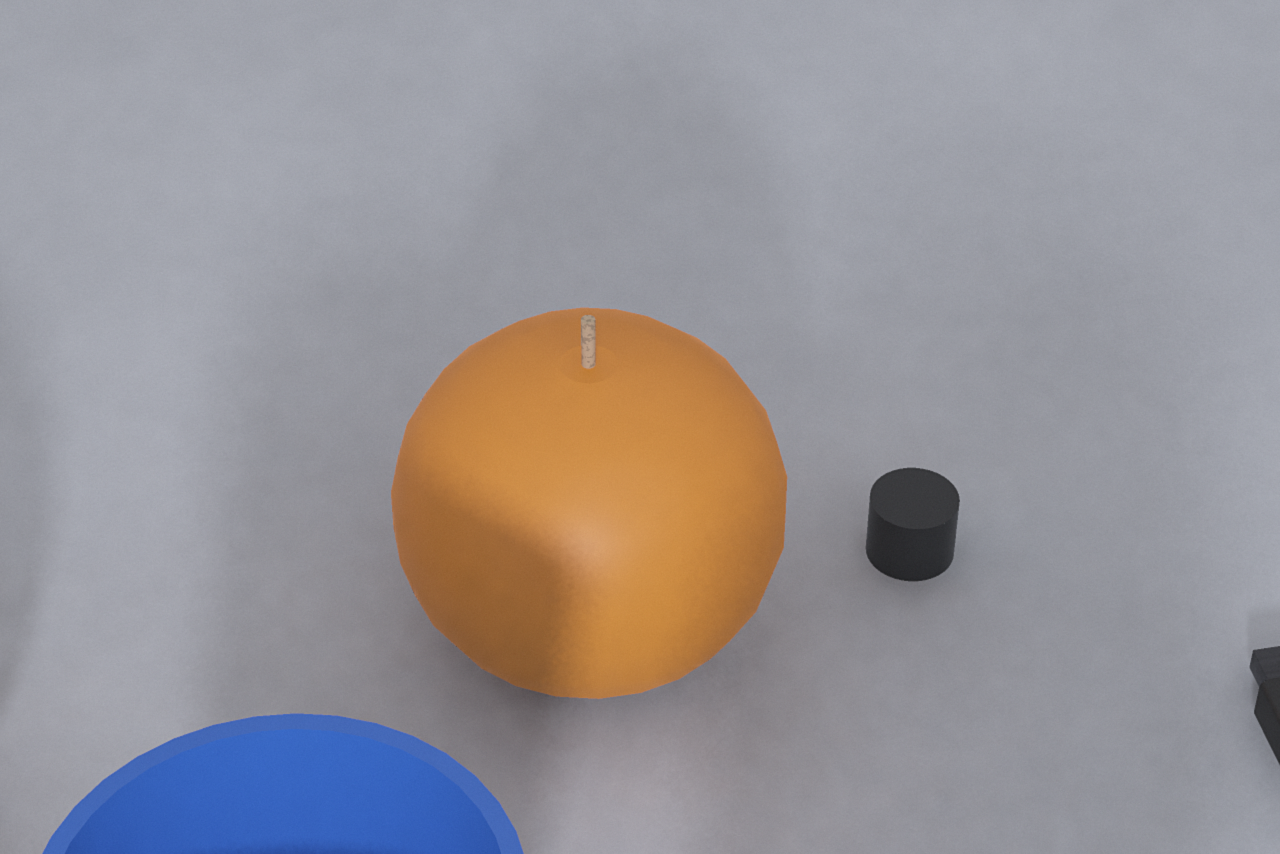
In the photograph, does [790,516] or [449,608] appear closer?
[449,608]

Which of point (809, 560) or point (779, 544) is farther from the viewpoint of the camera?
point (809, 560)

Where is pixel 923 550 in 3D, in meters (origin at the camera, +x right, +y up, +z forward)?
(0.055, -0.024, 0.547)

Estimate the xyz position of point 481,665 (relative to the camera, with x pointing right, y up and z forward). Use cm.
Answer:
(-2.9, -4.3, 51.3)

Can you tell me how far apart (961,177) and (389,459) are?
158mm

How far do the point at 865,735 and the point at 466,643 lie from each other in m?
0.077

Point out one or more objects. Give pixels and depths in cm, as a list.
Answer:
- cap (912, 524): 54.4 cm

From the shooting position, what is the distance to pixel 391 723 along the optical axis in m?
0.524

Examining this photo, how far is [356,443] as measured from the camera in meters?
0.582

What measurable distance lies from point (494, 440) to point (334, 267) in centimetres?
14.6

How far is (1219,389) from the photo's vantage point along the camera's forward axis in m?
0.596

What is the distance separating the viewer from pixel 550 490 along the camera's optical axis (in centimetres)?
48.5

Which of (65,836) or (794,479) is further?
(794,479)

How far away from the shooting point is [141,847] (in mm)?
406

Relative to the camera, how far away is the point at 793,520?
56.5cm

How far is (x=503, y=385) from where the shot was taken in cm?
49.7

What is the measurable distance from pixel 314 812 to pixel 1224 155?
0.327m

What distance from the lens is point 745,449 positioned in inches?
19.67
